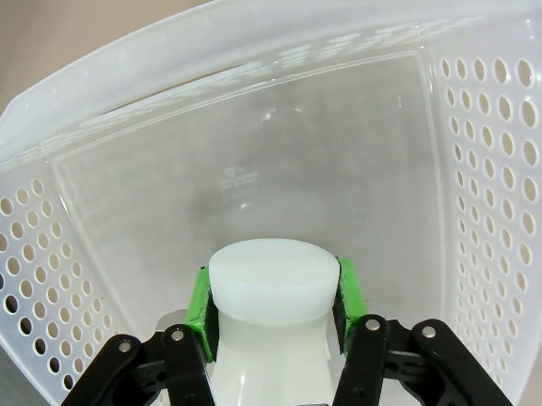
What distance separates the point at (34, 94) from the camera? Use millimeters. Approximately 69 millimeters.
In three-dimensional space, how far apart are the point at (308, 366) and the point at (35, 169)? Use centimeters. Approximately 15.5 centimeters.
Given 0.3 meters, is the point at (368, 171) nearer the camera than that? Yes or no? yes
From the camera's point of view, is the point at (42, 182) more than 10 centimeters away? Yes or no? yes
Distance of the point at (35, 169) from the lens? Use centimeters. Somewhere near 13.9 centimeters.
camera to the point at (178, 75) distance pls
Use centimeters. 7.1 centimeters or so.
